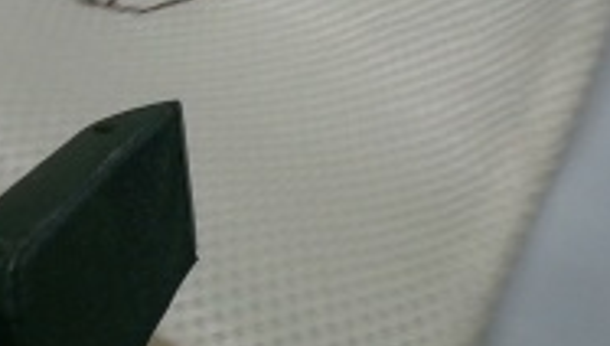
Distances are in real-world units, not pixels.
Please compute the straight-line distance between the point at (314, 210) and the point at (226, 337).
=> 1.4 inches
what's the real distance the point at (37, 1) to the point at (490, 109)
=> 5.6 inches
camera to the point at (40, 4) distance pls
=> 8.9 inches
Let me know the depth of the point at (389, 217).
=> 6.9 inches
